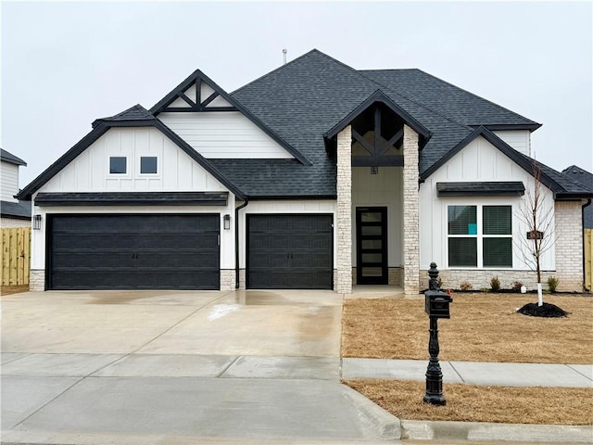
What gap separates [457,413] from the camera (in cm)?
526

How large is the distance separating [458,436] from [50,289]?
14515 mm

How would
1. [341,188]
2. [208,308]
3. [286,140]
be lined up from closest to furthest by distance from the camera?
[208,308] → [341,188] → [286,140]

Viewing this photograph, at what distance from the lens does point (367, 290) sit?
15.8 m

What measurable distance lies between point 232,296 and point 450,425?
10.1 metres

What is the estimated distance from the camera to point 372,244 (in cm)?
1770

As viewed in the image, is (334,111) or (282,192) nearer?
(282,192)

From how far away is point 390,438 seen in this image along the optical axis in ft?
16.1

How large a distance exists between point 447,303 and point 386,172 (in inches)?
483

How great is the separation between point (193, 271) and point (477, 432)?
12.0 meters

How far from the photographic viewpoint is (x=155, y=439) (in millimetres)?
4875

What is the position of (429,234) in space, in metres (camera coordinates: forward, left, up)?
(15.89, -4.23, -0.37)

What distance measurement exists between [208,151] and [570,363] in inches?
534

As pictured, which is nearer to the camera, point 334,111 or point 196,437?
point 196,437

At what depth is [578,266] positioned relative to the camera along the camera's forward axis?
1562 centimetres

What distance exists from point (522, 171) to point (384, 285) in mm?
5737

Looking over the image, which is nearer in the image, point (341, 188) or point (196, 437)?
point (196, 437)

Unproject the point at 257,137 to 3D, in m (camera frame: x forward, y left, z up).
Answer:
(17.72, 1.40, 3.01)

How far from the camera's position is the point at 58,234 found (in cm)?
1605

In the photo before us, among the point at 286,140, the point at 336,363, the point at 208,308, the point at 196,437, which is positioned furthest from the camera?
the point at 286,140

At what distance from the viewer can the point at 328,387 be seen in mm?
6281

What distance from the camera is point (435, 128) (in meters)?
18.2

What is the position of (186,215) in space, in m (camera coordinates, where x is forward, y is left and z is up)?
(15.88, 3.49, 0.22)
